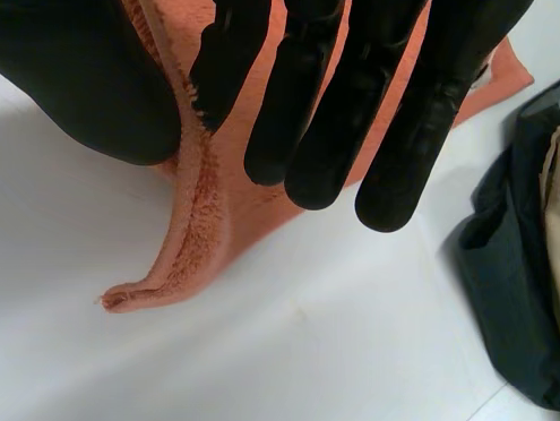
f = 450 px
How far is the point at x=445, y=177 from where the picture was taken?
about 31.3 centimeters

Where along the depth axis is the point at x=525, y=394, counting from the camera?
about 32.5 centimeters

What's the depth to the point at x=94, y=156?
about 19.3 centimeters

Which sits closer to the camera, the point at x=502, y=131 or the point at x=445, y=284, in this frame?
the point at x=445, y=284

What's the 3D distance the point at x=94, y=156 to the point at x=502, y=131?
about 30.3 centimeters

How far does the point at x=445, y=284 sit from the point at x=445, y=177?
about 7.3 centimeters

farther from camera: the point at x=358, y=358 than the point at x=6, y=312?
yep

